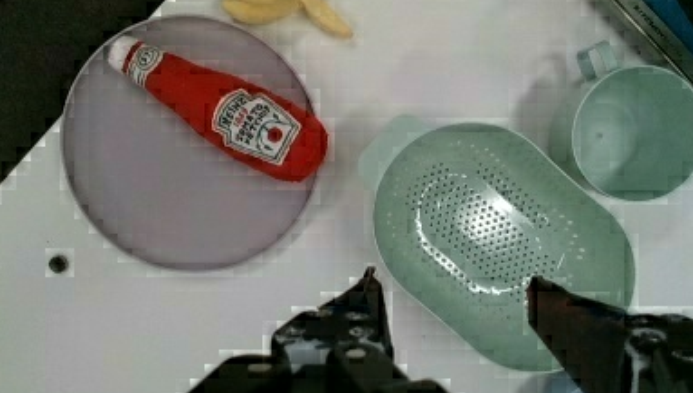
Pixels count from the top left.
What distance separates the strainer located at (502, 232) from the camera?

Approx. 53.5cm.

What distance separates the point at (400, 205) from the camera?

Approx. 53.0cm.

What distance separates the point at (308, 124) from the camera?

Approx. 49.7cm.

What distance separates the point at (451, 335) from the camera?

Approx. 56.0cm.

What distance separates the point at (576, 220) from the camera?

Approx. 50.6cm.

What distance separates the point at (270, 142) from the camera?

Approx. 49.2cm.

